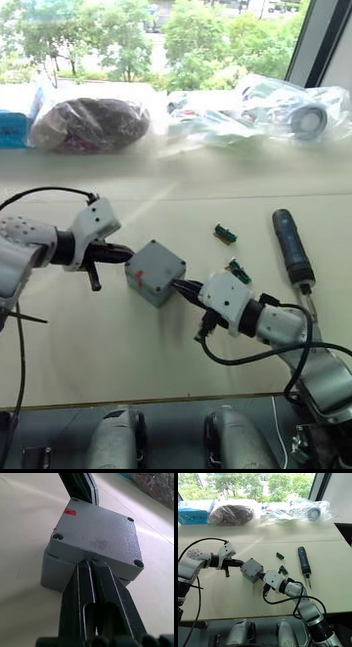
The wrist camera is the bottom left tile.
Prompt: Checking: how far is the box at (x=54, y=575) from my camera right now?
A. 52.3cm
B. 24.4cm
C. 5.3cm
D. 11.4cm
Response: D

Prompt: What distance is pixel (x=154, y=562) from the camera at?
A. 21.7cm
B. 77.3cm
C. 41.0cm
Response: A

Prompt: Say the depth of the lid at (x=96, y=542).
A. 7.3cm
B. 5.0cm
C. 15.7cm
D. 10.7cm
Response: D

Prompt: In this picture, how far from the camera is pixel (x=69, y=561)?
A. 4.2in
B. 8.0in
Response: A

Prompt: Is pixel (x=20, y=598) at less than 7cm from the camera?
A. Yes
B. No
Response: B

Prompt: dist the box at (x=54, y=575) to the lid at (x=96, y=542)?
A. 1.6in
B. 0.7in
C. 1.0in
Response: A

